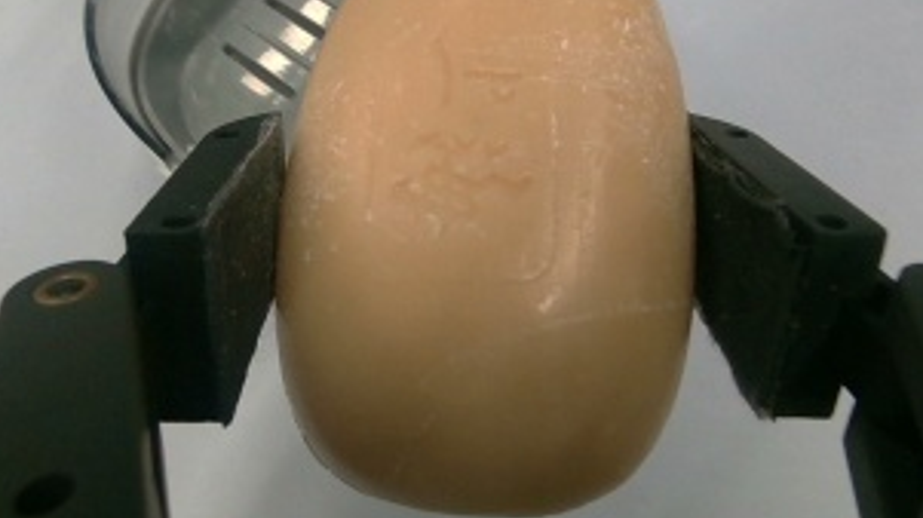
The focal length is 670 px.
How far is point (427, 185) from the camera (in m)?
0.083
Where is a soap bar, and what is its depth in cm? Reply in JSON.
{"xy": [489, 225], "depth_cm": 8.0}
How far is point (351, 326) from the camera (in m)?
0.082
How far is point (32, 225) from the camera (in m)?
0.186
